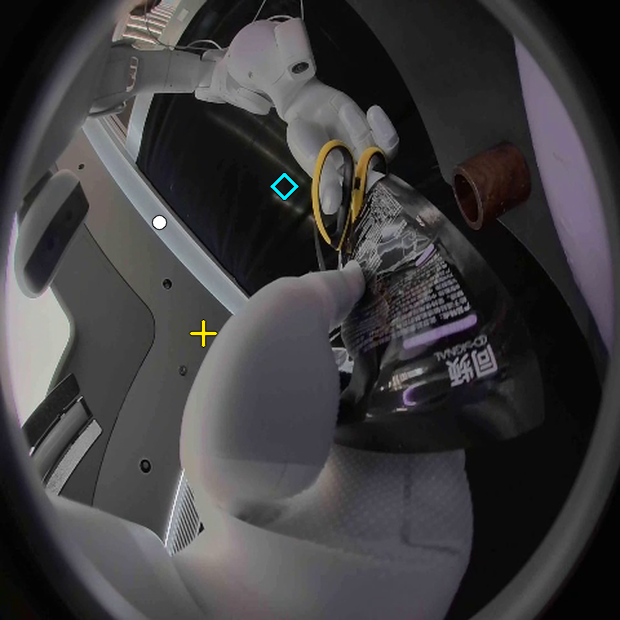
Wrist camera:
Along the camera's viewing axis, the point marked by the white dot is 105.8 cm out.
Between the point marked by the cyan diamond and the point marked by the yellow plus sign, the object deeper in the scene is the point marked by the yellow plus sign.
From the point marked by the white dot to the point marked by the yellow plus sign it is 84.6 cm.
